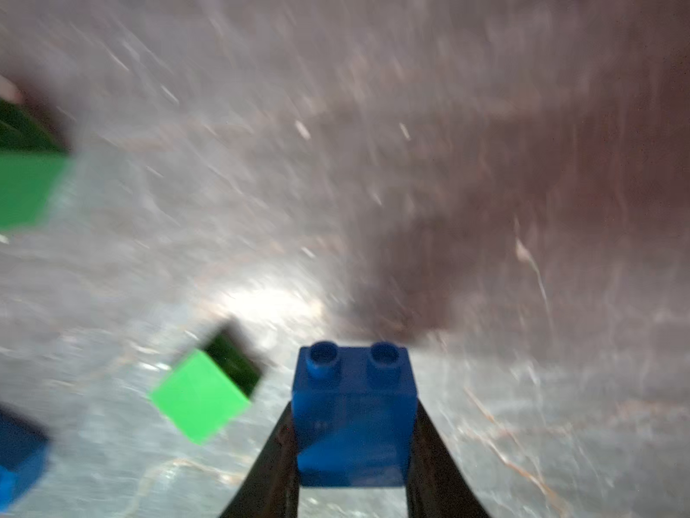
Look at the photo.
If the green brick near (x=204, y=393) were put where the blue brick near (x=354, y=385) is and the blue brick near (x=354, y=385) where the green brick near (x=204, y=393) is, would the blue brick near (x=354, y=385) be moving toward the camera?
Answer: no
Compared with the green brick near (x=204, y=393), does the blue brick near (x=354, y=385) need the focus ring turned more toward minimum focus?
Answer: yes
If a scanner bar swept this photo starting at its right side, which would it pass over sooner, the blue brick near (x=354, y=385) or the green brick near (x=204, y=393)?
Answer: the blue brick
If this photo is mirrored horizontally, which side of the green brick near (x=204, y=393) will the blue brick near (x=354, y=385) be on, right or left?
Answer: left
